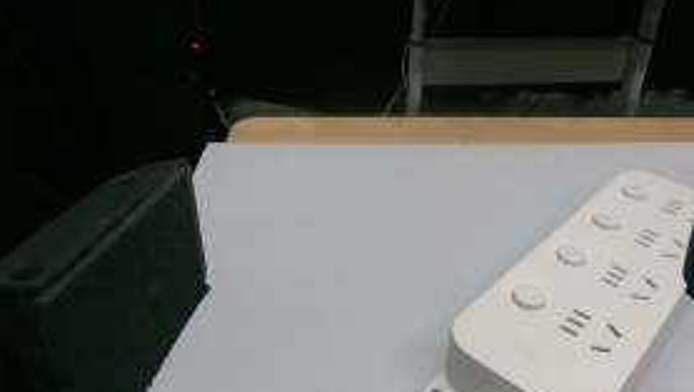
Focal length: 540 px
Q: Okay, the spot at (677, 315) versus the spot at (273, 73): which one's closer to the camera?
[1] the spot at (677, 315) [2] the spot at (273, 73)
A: [1]
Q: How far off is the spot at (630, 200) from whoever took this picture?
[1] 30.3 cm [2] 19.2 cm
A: [1]
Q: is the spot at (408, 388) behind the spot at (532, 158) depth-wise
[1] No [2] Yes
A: [1]
